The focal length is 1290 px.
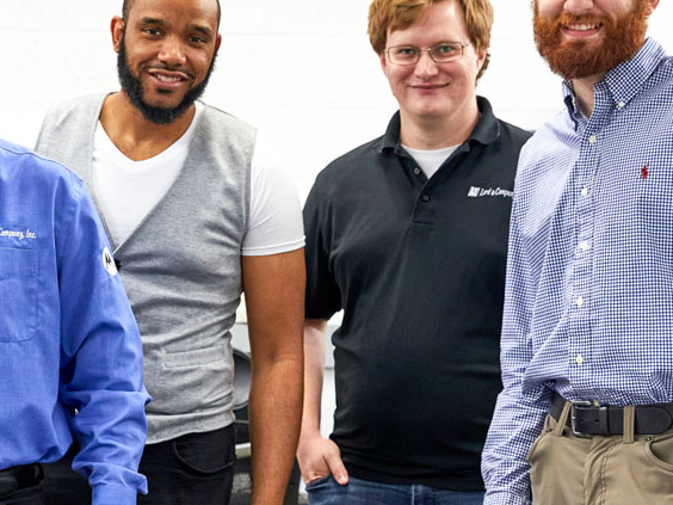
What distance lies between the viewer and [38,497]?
1.79 metres

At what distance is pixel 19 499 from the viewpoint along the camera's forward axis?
5.77 ft

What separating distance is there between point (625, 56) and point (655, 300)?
0.37m

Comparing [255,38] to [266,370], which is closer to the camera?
[266,370]

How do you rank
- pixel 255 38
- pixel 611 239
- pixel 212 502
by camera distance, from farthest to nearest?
1. pixel 255 38
2. pixel 212 502
3. pixel 611 239

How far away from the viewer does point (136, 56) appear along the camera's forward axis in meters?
2.19

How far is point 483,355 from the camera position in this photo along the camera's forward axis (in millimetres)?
2296

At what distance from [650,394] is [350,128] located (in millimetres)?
2622

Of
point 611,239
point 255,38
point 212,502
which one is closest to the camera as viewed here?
point 611,239

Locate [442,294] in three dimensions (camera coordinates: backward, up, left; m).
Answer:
(-2.31, -0.07, -0.19)

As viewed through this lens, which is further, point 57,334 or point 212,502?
point 212,502

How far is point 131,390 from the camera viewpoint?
1883 millimetres

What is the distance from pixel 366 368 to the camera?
2.34m

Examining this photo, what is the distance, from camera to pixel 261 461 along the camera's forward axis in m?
2.32

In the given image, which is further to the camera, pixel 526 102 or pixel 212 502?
pixel 526 102

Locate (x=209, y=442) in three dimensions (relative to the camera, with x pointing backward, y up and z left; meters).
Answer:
(-2.21, -0.33, 0.22)

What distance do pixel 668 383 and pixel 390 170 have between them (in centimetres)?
84

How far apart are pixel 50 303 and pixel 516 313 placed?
72cm

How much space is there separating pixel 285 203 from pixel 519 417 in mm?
624

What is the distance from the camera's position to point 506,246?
2.33 metres

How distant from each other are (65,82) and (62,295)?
236 cm

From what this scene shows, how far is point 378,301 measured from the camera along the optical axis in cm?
237

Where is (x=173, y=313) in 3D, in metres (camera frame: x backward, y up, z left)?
(-2.19, -0.10, 0.28)
